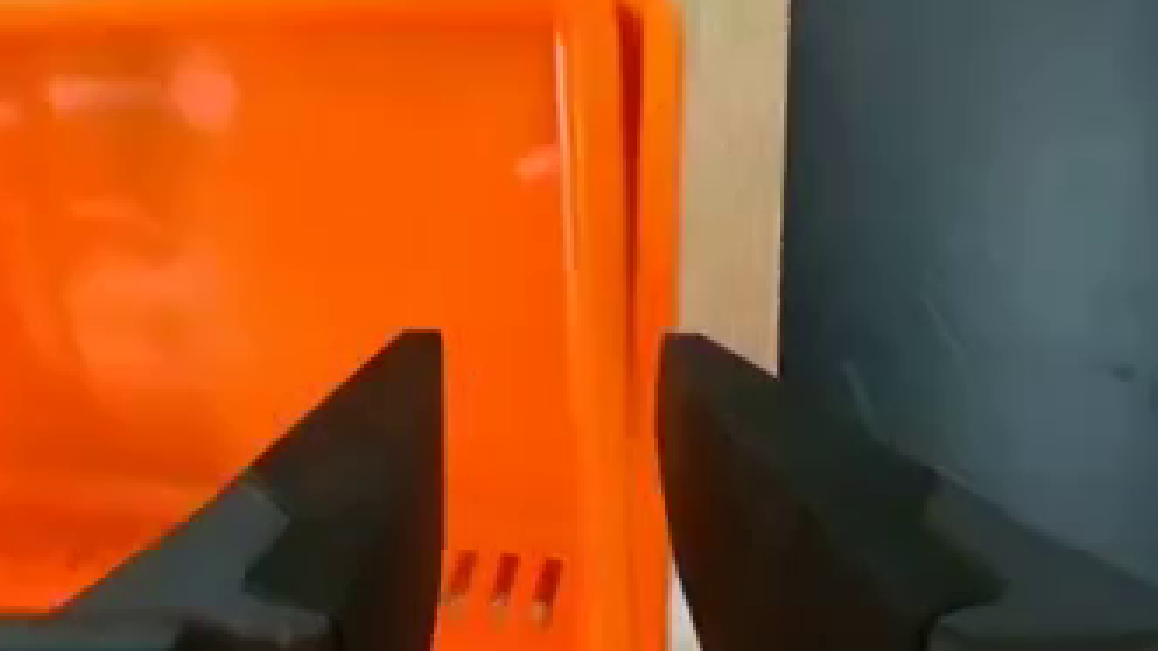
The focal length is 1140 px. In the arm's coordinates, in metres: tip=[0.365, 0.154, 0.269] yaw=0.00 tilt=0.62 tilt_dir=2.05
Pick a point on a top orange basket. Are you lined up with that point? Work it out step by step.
Top orange basket: at (54, 274)
Where the gripper would land if it went straight down: (756, 398)
Gap right in the picture ≈ -0.162 m
Gap up in the picture ≈ 0.031 m
Picture right, in the arm's axes = (cos(yaw), sin(yaw)) = (cos(0.00), sin(0.00)) = (1.000, 0.000)
Picture up, in the arm's axes = (-sin(yaw), cos(yaw)) = (0.000, 1.000)
Move = gap right * picture right + gap up * picture up = -0.162 * (1.000, 0.000) + 0.031 * (0.000, 1.000) = (-0.162, 0.031) m
New position = tip + move = (0.365, 0.154) + (-0.162, 0.031) = (0.203, 0.185) m
Length of the move = sqrt((-0.162)^2 + 0.031^2) = 0.165 m
Lined up (within 0.02 m)? 0.165 >= 0.02, so no
